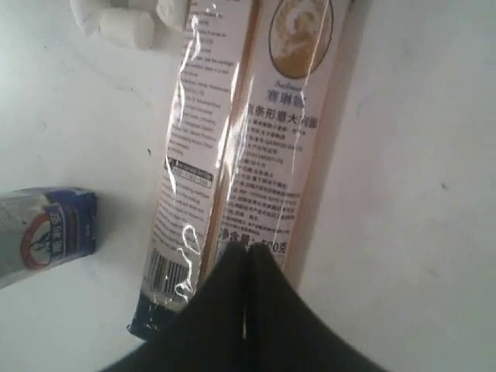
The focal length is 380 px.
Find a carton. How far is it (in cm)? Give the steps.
Position in the image: (46, 233)
Opposite edges: (48, 187), (48, 268)
Size in the image = 268 - 187 = 81 px
Actual size ≈ 5.3 cm
Depth = focal length × actual size / size in the image = 380 × 5.3 / 81 = 24.9 cm
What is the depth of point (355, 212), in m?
0.21
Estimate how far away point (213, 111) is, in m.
0.21
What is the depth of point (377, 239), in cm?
21.2
